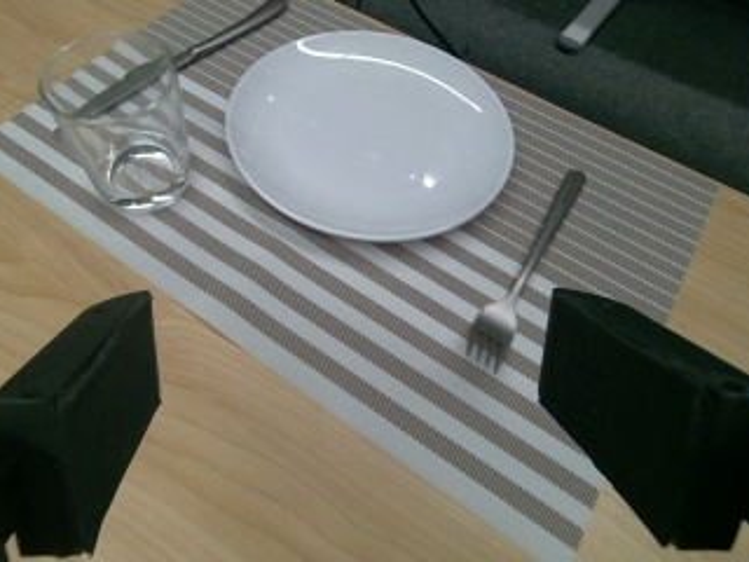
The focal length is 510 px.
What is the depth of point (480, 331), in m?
0.30
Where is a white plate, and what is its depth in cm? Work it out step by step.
Position in the image: (370, 134)
Opposite edges: (228, 135), (511, 135)
Size in pixels = 511 - 228 = 283 px
Physical size ≈ 19.9 cm
Depth = focal length × physical size / size in pixels = 510 × 19.9 / 283 = 35.9 cm
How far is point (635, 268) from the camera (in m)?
0.33
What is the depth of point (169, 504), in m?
0.25
